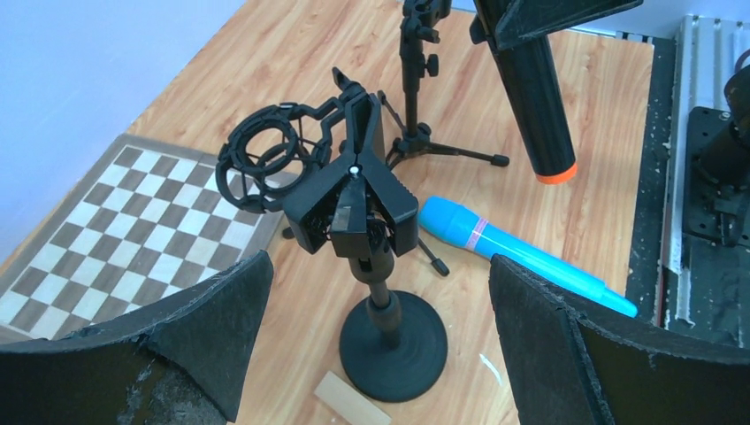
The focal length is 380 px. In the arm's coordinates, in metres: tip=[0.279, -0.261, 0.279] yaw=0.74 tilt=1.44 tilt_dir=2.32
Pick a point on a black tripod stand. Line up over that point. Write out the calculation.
Black tripod stand: pixel (352, 208)
Spot straight below the gripper: (378, 260)
Offset right in the picture ≈ -0.009 m
Offset up in the picture ≈ 0.016 m
Picture right, in the arm's axes = (cos(yaw), sin(yaw)) = (cos(0.74), sin(0.74)) = (0.738, 0.674)
Picture up, in the arm's axes = (-sin(yaw), cos(yaw)) = (-0.674, 0.738)
Move = offset right × picture right + offset up × picture up = -0.009 × (0.738, 0.674) + 0.016 × (-0.674, 0.738) = (-0.017, 0.006) m
New position = tip + move = (0.279, -0.261) + (-0.017, 0.006) = (0.262, -0.255) m
Length of the move = √((-0.017)² + 0.006²) = 0.018 m
Lined up already (within 0.02 m)? 0.018 < 0.02, so yes
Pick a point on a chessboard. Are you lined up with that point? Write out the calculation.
Chessboard: pixel (144, 232)
Spot straight below the gripper: (378, 260)
Offset right in the picture ≈ -0.311 m
Offset up in the picture ≈ 0.156 m
Picture right, in the arm's axes = (cos(yaw), sin(yaw)) = (cos(0.74), sin(0.74)) = (0.738, 0.674)
Picture up, in the arm's axes = (-sin(yaw), cos(yaw)) = (-0.674, 0.738)
Move = offset right × picture right + offset up × picture up = -0.311 × (0.738, 0.674) + 0.156 × (-0.674, 0.738) = (-0.335, -0.094) m
New position = tip + move = (0.279, -0.261) + (-0.335, -0.094) = (-0.056, -0.355) m
Length of the move = √((-0.335)² + (-0.094)²) = 0.348 m
Lined up (within 0.02 m)? 0.348 ≥ 0.02, so no
